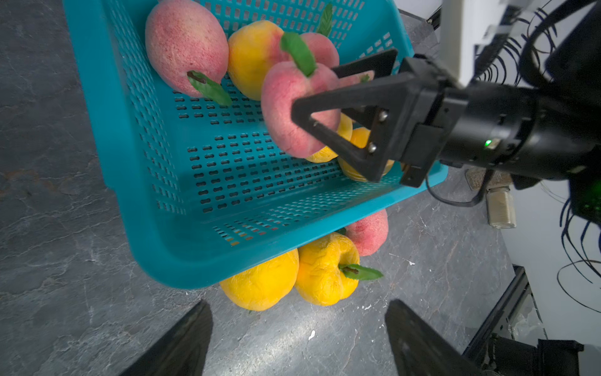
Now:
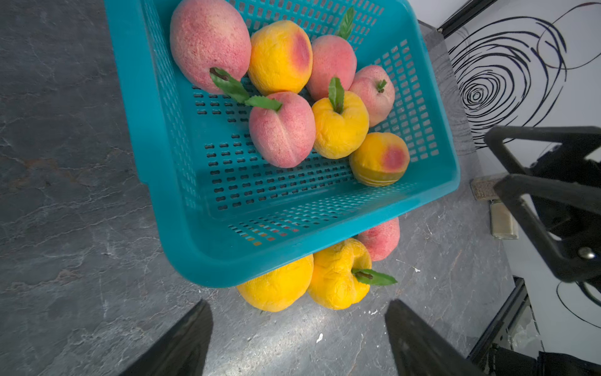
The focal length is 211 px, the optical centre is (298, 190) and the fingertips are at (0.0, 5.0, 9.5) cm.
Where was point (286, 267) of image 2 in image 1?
[267, 265]
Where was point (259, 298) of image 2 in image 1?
[243, 297]
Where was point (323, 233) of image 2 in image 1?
[303, 229]
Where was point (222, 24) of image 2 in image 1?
[195, 27]
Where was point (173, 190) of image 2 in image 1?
[141, 196]
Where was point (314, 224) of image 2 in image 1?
[295, 221]
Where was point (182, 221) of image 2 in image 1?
[152, 225]
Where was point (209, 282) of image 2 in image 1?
[183, 284]
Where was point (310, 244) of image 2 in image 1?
[287, 242]
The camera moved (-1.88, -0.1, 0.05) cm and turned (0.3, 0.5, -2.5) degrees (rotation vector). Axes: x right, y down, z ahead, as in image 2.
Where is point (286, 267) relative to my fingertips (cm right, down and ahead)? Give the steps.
In image 1: (267, 265)
Lens distortion: small
With the camera's turn undone = (267, 265) rotated by (-0.3, -0.5, 2.5) degrees = (262, 265)
Shift in x = 262 - 286 = -24 px
Pixels from centre = 262 - 298 = -36 px
Depth = (focal length · move right - pixels from centre · move ahead) / shift = (211 · (-1.88) - (-36) · 0.05) / (-24) = (-396.68 - (-1.8)) / (-24) = -394.88 / (-24) = 16.5 cm
Right of the camera ≈ -1.0 cm
Down from the camera ≈ 5.7 cm
Offset = (right, down, depth) - fingertips = (-1.0, 5.7, 16.5) - (0.0, 5.0, 9.5) = (-1.0, 0.7, 7.0) cm
If I closed now, would that point be between the fingertips? no
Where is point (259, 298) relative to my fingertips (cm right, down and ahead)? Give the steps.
In image 1: (243, 297)
Lens distortion: small
With the camera's turn undone = (243, 297) rotated by (-0.3, -0.5, 2.5) degrees = (236, 296)
Shift in x = 236 - 259 = -23 px
Pixels from centre = 236 - 298 = -62 px
Depth = (focal length · move right - pixels from centre · move ahead) / shift = (211 · (-1.88) - (-62) · 0.05) / (-23) = (-396.68 - (-3.1)) / (-23) = -393.58 / (-23) = 17.1 cm
Right of the camera ≈ -3.2 cm
Down from the camera ≈ 8.2 cm
Offset = (right, down, depth) - fingertips = (-3.2, 8.2, 17.1) - (0.0, 5.0, 9.5) = (-3.2, 3.2, 7.6) cm
If I closed now, would that point be between the fingertips? no
